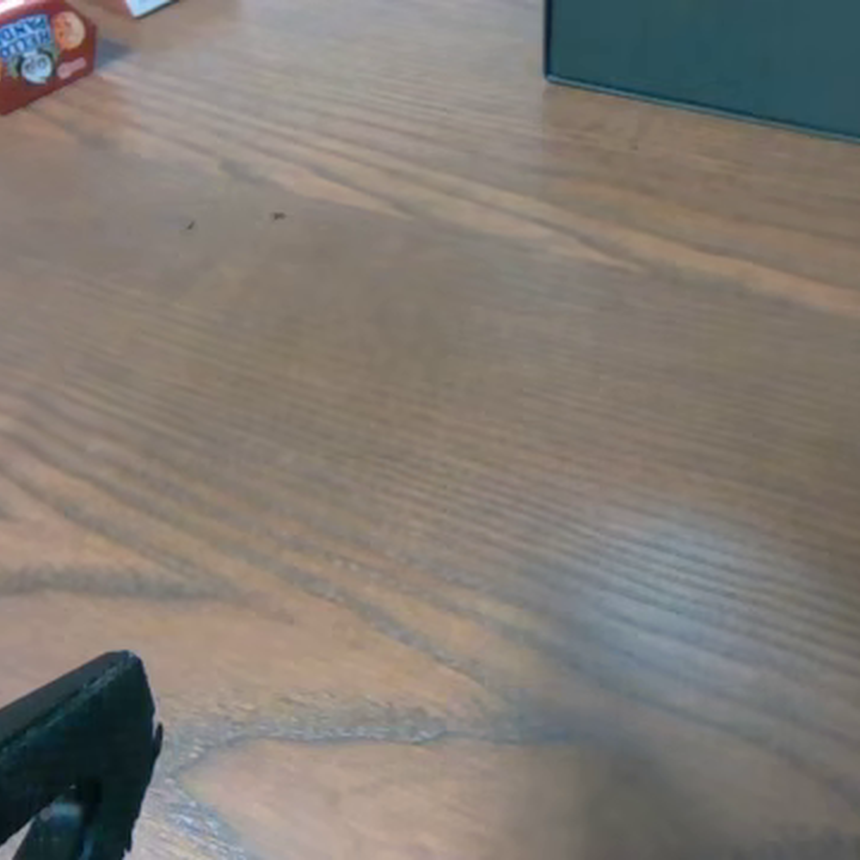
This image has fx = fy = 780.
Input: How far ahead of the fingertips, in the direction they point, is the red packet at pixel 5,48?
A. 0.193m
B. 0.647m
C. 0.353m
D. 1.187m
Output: C
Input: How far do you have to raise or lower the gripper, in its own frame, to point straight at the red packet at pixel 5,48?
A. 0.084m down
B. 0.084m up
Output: B
